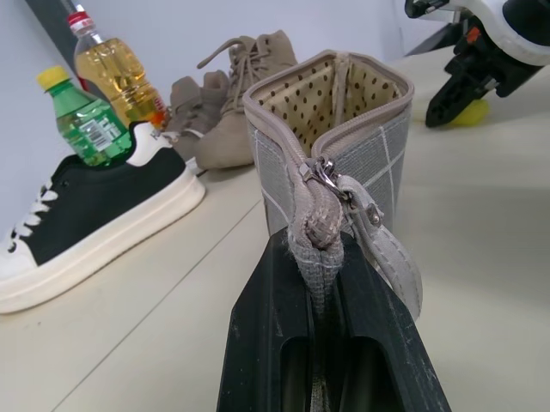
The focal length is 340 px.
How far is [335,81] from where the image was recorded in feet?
0.71

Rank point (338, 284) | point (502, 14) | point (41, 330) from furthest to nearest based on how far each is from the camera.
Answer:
point (41, 330)
point (502, 14)
point (338, 284)

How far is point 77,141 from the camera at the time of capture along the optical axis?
0.35 m

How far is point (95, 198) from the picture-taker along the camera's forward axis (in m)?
0.35

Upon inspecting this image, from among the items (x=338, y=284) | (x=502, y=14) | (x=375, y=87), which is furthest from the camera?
(x=502, y=14)

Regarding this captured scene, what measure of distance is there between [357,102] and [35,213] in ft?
1.10

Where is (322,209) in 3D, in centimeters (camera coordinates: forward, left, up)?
(6.8, -1.0, 0.0)

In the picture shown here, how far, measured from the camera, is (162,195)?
378 millimetres

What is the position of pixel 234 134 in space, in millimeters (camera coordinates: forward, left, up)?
(413, 48, 91)

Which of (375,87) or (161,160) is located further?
(161,160)

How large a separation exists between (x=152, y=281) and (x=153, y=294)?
0.02m

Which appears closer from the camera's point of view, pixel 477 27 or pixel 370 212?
pixel 370 212

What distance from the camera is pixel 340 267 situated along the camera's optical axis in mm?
67

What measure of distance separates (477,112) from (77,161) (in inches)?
16.28

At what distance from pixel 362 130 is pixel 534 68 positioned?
0.678ft

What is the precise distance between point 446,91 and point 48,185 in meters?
0.42

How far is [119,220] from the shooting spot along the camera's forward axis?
1.191ft

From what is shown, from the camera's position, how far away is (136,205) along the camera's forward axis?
368 millimetres

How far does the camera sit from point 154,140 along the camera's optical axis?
37.6cm

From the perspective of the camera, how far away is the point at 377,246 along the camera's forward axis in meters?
0.08

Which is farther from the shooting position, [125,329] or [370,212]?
[125,329]

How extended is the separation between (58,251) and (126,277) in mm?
82

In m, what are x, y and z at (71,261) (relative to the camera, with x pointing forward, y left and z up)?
(0.350, 0.210, -0.055)
